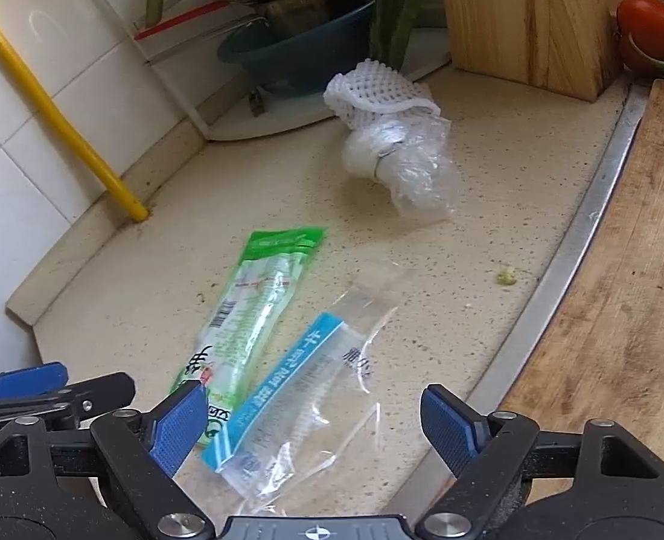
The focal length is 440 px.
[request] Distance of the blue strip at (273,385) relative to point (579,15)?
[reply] ~0.337 m
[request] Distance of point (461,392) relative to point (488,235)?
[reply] ~0.103 m
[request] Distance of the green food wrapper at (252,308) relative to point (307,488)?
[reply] ~0.134 m
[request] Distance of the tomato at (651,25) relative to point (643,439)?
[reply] ~0.308 m
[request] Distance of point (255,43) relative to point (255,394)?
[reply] ~0.405 m
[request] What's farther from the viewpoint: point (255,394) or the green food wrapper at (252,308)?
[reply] The farther one is the green food wrapper at (252,308).
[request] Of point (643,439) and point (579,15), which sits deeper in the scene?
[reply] Point (579,15) is deeper.
